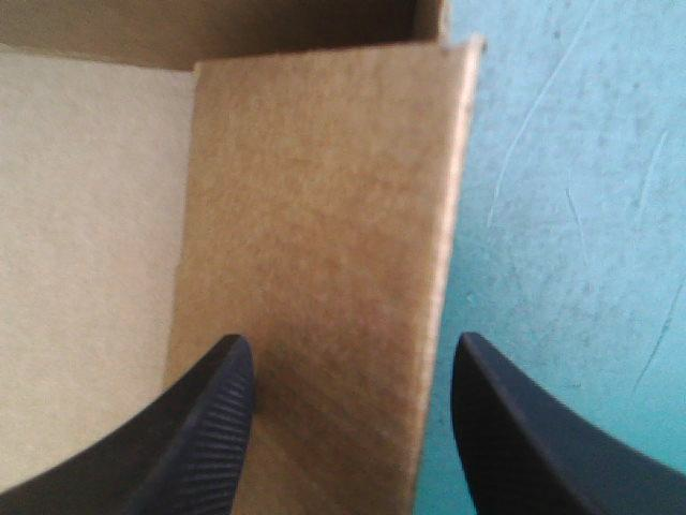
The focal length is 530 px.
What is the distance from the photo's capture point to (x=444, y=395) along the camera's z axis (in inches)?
7.89

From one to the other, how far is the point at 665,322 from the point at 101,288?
0.679 feet

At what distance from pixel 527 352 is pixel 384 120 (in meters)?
0.133

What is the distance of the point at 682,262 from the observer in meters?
0.186

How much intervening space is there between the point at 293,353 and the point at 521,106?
0.389 feet

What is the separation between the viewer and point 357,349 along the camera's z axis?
0.103m

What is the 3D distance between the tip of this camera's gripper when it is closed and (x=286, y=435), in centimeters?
2.1

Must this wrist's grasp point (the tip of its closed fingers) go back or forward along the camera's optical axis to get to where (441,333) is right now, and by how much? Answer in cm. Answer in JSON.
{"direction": "forward", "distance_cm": 7.4}

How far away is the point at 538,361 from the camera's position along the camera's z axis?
196mm

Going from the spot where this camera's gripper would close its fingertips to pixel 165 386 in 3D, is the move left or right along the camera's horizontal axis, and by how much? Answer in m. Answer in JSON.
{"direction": "left", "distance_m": 0.068}

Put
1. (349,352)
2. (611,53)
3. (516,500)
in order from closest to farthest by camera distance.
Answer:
(516,500)
(349,352)
(611,53)

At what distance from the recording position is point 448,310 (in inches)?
7.70

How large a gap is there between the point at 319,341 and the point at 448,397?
0.106 metres

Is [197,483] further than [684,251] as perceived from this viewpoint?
No

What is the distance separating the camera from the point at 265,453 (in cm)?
13.2

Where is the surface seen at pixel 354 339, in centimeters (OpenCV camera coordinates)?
(0.2, 2.1, 10.3)

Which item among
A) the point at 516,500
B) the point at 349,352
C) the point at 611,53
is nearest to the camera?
the point at 516,500

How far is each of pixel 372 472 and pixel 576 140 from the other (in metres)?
0.136

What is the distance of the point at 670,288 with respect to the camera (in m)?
0.188

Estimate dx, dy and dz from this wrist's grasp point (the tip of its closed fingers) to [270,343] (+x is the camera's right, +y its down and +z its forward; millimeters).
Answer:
(-19, -5, 8)

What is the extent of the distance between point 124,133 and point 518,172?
0.142 meters

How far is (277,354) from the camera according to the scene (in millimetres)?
128

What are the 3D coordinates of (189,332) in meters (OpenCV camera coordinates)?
(-0.052, 0.034, 0.180)

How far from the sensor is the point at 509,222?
0.189m

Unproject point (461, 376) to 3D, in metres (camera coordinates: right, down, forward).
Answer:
(0.025, 0.030, 0.111)

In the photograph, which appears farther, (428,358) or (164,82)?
(164,82)
